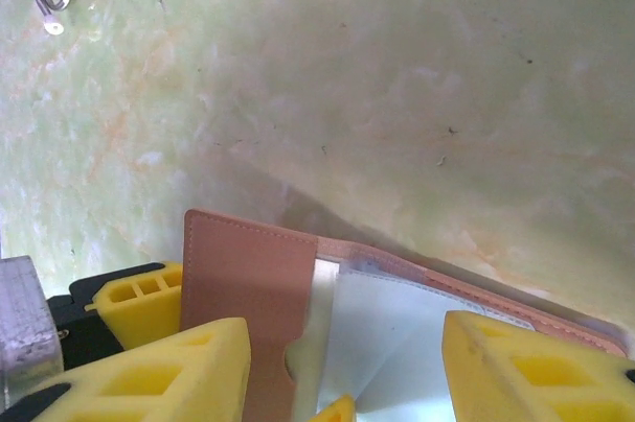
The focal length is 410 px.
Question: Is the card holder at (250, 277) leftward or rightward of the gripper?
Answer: Left

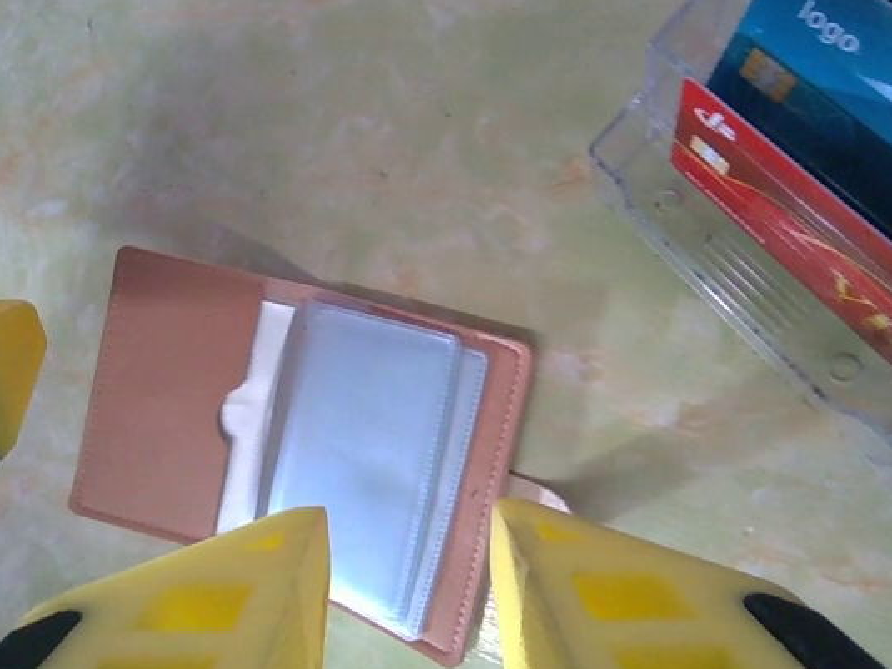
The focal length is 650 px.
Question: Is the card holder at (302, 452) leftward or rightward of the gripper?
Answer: Left

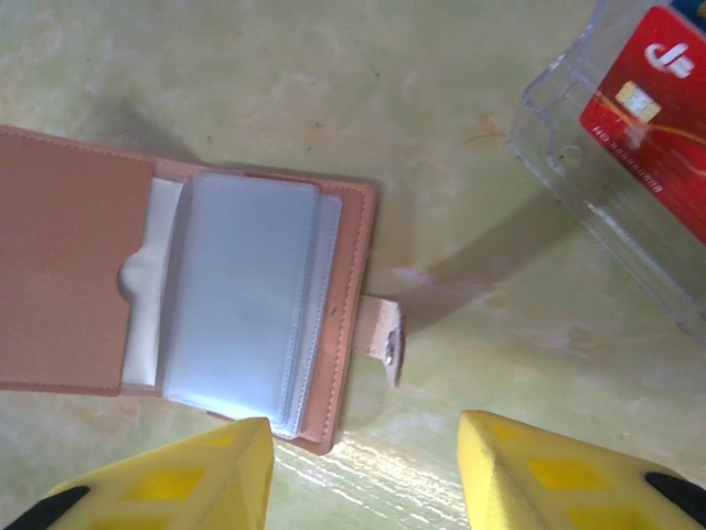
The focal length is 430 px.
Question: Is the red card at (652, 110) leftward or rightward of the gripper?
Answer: Right

